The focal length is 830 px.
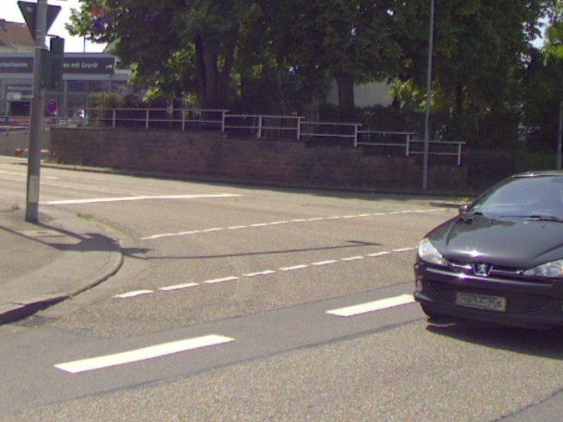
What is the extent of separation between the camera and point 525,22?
37.2 meters

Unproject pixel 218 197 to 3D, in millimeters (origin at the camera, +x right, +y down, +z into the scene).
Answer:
(-1735, -353, 22462)

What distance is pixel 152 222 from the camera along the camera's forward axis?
1569cm

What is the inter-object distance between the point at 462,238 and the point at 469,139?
30501mm

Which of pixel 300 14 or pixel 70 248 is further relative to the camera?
pixel 300 14

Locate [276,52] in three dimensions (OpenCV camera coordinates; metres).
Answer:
(-0.29, -7.63, 41.44)

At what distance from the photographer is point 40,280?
349 inches

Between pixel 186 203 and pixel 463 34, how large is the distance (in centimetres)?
1909

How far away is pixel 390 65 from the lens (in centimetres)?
3400

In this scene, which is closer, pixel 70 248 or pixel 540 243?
pixel 540 243

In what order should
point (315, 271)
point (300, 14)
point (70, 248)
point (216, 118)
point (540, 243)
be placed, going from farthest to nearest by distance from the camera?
point (216, 118) > point (300, 14) > point (70, 248) > point (315, 271) > point (540, 243)

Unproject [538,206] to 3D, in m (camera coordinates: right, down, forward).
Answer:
(2.70, -0.06, 9.53)

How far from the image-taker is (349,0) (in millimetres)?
33239

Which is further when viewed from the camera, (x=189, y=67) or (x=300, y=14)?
(x=189, y=67)

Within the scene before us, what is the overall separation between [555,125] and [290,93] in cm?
3710

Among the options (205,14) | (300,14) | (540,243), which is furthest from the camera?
(300,14)

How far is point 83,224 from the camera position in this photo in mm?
13868

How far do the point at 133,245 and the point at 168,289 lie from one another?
389 centimetres

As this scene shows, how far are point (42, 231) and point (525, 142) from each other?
2747cm

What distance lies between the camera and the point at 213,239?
13.4 metres

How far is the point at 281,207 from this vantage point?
20210mm

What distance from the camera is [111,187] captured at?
24.1 metres

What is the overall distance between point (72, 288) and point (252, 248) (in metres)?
4.24
